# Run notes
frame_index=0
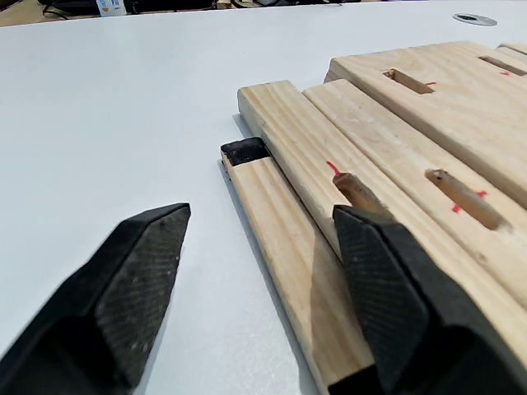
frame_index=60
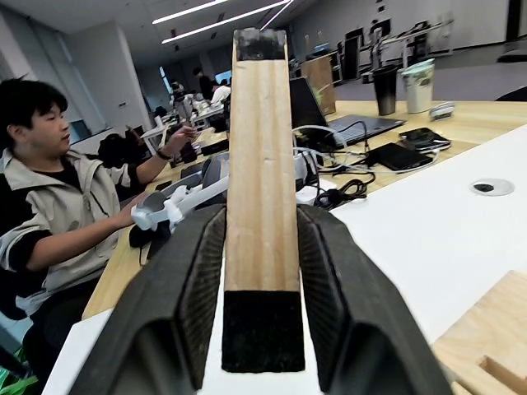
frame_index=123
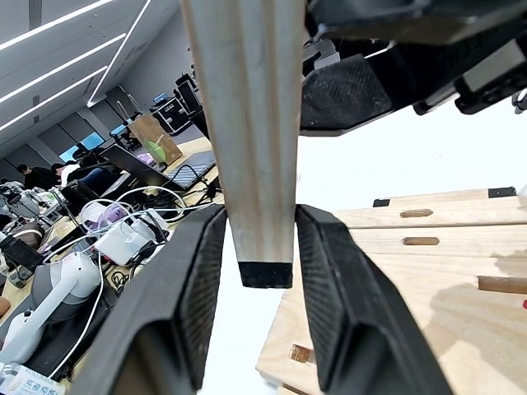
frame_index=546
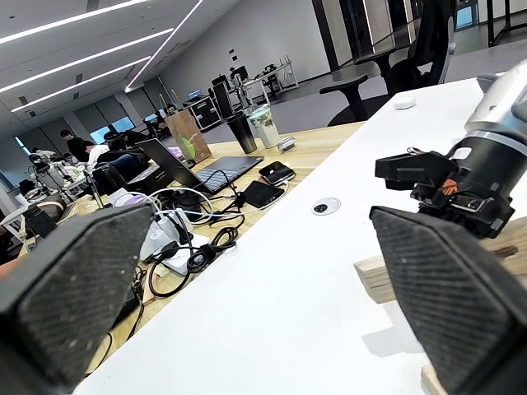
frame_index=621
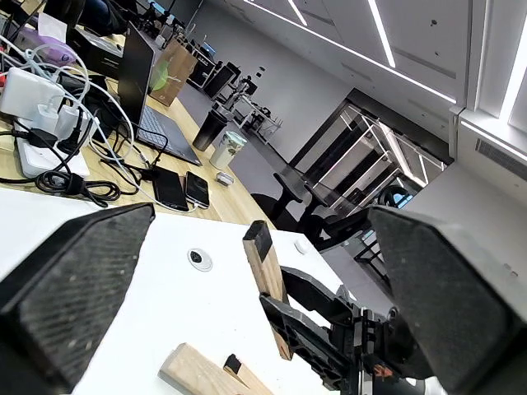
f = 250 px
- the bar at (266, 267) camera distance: 7.9 inches.
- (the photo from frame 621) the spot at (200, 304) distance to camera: 16.7 inches.
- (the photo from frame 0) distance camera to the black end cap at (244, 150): 5.8 inches.
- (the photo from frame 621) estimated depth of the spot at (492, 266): 2.0 inches.
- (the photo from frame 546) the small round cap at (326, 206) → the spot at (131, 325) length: 17.1 inches.
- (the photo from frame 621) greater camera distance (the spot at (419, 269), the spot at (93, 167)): The spot at (93, 167).
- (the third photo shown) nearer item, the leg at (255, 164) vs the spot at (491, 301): The leg at (255, 164).
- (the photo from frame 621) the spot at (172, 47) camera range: 47.1 inches.
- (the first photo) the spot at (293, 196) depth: 4.8 inches.
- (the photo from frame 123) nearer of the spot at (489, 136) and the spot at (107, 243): The spot at (489, 136).
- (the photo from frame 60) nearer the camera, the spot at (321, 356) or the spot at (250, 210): The spot at (321, 356).
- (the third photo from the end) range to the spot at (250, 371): 10.4 inches.
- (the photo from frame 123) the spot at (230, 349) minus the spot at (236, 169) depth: 8.2 inches.
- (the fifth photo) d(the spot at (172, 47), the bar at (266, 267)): 53.0 inches.
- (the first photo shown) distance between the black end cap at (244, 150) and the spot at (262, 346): 4.0 inches.
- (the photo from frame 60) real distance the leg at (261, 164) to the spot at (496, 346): 10.3 inches.
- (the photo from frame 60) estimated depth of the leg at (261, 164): 4.0 inches.
